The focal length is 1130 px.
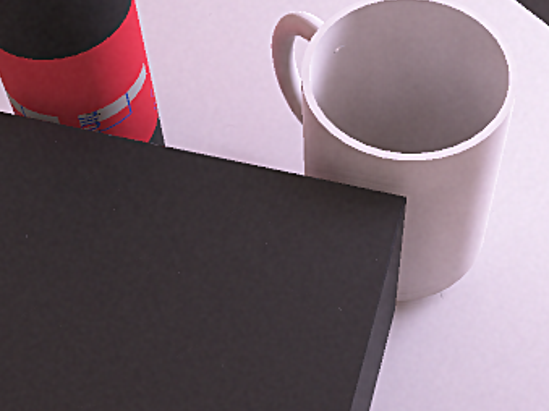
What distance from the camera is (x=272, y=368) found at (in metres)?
0.376

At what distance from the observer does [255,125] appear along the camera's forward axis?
545 mm

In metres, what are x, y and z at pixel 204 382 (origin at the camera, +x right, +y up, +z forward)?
(-0.023, -0.059, 0.375)

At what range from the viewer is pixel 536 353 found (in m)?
0.474

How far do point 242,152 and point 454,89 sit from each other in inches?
4.38

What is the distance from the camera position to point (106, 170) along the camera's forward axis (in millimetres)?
423

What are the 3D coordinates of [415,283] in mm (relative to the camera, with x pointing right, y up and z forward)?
(60, -33, 478)

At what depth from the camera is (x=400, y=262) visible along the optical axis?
1.517 ft

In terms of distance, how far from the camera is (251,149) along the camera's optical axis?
0.537 metres

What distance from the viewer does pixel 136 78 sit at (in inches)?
18.07

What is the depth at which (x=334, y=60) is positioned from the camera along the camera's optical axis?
0.456m

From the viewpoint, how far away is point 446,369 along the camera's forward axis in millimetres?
472

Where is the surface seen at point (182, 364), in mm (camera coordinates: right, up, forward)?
(-31, -53, 378)
